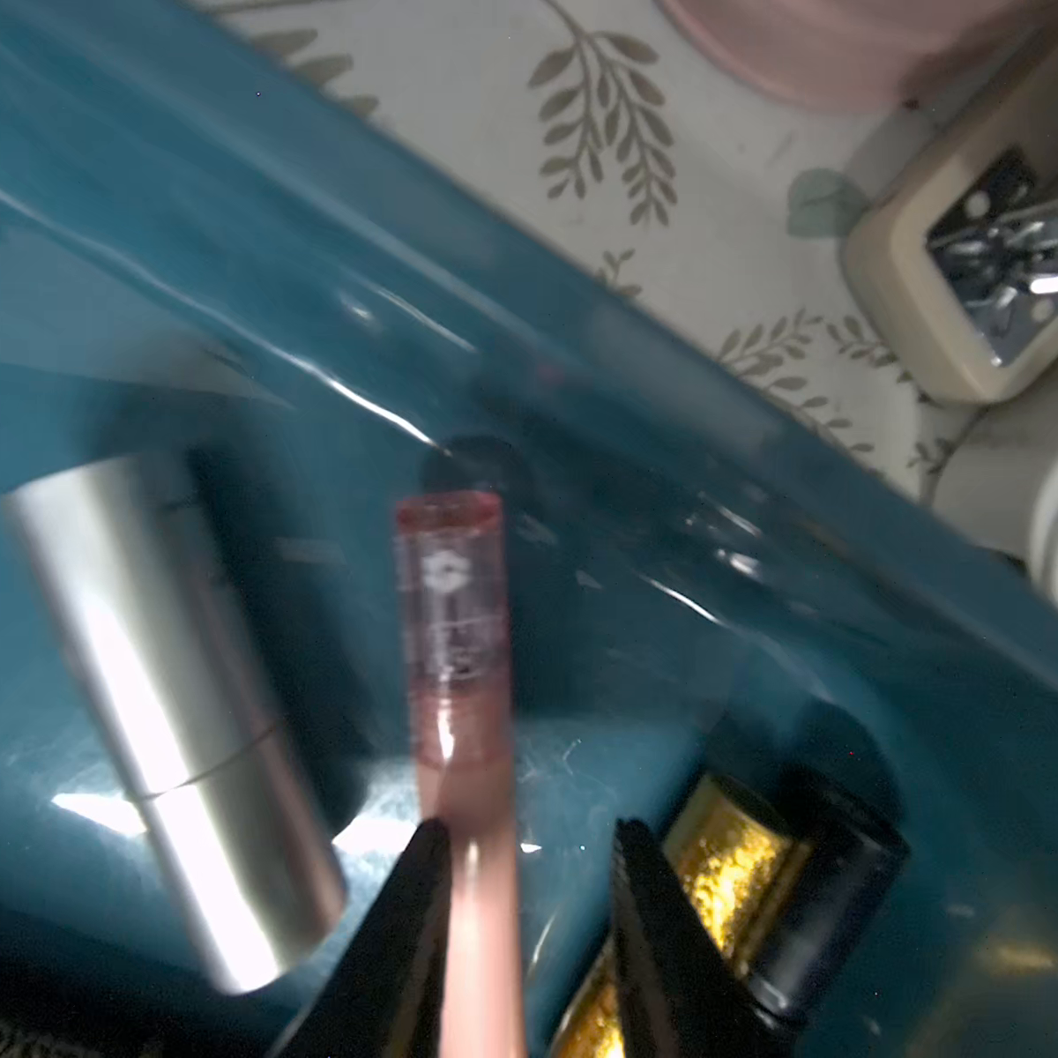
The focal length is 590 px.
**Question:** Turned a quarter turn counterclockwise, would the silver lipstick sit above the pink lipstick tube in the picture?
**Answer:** no

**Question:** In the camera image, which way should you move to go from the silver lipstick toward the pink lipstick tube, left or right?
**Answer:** right

